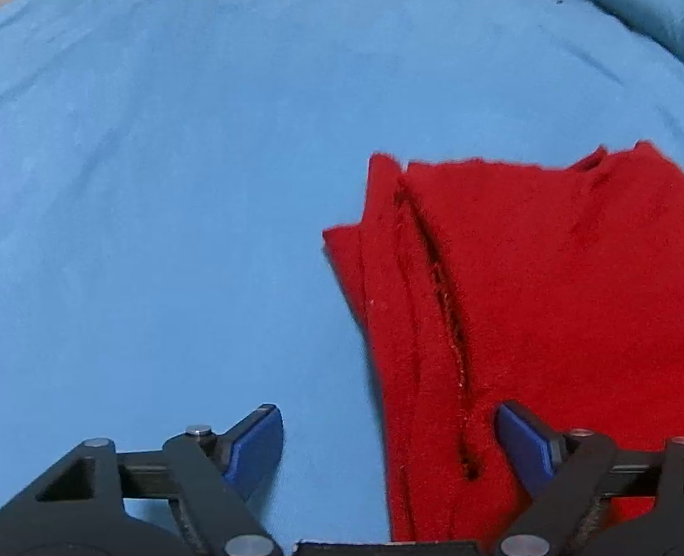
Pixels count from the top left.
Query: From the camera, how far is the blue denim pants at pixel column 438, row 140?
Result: Not found
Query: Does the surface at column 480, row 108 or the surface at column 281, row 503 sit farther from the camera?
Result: The surface at column 480, row 108
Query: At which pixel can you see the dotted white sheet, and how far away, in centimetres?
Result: No dotted white sheet in this image
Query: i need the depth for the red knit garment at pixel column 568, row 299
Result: About 16.4 centimeters
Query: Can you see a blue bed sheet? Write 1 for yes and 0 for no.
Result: 1
